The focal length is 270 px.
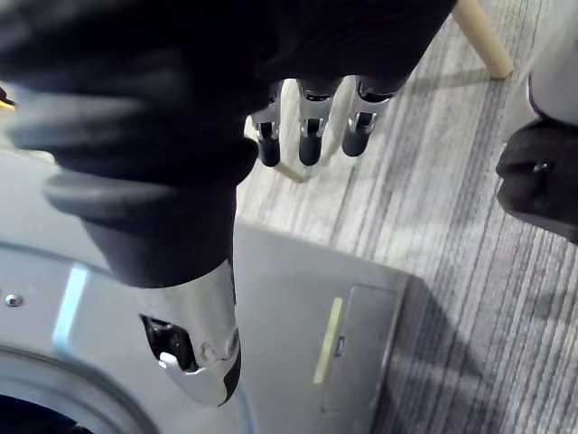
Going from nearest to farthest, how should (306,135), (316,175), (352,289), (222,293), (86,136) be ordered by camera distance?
(86,136), (222,293), (306,135), (352,289), (316,175)

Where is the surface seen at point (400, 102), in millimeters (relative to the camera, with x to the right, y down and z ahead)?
(213, -224, 489)

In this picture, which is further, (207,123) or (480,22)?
(480,22)

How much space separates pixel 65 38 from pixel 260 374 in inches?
10.80

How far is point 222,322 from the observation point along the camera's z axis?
0.065 m

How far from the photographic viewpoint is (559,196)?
0.092m

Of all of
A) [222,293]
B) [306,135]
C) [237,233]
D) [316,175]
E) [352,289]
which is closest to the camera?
[222,293]

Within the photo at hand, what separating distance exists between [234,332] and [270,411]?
0.804 ft

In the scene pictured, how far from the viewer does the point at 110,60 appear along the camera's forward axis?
3.6 centimetres

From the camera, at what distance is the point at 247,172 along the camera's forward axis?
5.7 centimetres

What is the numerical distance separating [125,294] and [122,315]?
0.050 feet

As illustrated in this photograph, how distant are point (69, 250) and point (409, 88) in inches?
21.33

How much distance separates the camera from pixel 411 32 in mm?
54

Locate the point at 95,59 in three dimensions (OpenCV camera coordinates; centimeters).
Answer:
(-2.4, -2.2, 3.6)

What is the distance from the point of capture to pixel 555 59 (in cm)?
7.6

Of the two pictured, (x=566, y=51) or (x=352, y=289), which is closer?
(x=566, y=51)

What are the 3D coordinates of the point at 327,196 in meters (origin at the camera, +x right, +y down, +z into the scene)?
(0.093, -0.063, 0.552)

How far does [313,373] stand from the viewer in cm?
28.8

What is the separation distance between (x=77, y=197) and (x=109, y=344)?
19.2 centimetres

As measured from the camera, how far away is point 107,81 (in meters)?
0.038

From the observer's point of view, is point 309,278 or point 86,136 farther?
point 309,278

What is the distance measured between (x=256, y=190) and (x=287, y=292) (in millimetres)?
541

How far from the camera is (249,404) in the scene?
25.3 cm
